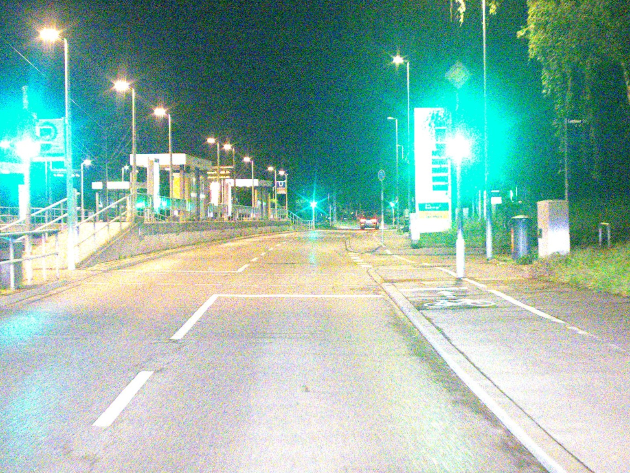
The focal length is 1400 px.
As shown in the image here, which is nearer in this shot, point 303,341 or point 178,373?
point 178,373

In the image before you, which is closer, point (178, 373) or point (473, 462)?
point (473, 462)

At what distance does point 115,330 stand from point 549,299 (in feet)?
21.7

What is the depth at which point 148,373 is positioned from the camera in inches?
473

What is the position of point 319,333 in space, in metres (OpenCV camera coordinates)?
(0.06, 1.09, 15.74)

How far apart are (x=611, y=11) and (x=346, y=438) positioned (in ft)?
82.7

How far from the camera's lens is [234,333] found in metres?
15.6

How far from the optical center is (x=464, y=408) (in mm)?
10392

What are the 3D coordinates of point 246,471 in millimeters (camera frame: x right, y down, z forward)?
(-381, 1297, 7757)

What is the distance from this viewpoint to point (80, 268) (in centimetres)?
2921

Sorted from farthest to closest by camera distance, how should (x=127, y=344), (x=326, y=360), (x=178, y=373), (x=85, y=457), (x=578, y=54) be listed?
(x=578, y=54) > (x=127, y=344) > (x=326, y=360) > (x=178, y=373) > (x=85, y=457)

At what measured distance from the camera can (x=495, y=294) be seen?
2100 cm

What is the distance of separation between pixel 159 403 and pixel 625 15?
2458 cm

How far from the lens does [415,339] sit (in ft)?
50.3

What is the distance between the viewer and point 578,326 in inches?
610

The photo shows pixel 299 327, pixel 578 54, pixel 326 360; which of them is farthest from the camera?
pixel 578 54

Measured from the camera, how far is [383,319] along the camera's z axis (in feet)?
58.1

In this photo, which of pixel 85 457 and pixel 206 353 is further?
pixel 206 353

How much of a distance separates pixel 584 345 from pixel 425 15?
36.8 m

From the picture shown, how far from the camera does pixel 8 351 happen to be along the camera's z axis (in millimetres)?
13582

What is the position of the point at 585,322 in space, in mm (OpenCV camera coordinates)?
(3073, 973, 15881)

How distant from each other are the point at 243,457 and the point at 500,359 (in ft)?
16.5

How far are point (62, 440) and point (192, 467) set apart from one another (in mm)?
1096
